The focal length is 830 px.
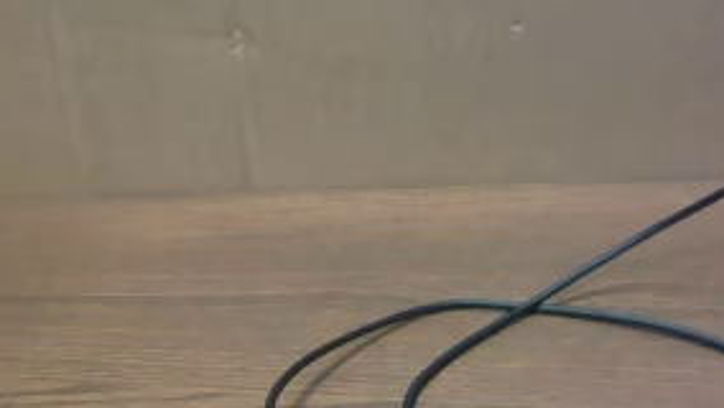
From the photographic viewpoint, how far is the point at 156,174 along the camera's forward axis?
0.66 m

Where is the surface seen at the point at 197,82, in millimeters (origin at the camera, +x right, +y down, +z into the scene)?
(-126, -93, 624)

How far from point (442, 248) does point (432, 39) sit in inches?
5.93

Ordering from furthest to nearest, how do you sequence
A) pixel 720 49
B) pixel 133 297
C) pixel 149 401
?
pixel 720 49, pixel 133 297, pixel 149 401

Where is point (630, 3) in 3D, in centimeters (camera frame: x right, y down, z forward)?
(16.5, -12.7, 58.0)

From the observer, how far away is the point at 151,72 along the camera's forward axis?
24.56 inches

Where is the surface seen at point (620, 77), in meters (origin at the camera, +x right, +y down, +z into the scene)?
(0.165, -0.083, 0.600)

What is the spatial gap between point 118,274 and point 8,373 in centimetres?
11.9

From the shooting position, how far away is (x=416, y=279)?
515mm

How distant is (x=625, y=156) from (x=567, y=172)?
0.124 ft

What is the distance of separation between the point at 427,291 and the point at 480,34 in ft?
0.64

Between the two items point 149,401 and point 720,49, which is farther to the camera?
point 720,49

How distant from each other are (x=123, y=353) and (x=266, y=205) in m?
0.20

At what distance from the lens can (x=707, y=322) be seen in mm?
461

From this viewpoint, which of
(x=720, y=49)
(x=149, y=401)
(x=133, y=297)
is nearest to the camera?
(x=149, y=401)

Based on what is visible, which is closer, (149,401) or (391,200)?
(149,401)

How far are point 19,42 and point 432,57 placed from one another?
31.8 centimetres

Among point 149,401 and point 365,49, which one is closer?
point 149,401

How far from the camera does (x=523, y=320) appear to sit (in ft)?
1.54

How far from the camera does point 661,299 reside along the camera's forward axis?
483 millimetres

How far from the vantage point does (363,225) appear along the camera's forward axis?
1.918 ft

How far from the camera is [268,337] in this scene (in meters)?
0.46

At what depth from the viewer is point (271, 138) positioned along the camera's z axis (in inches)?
25.08
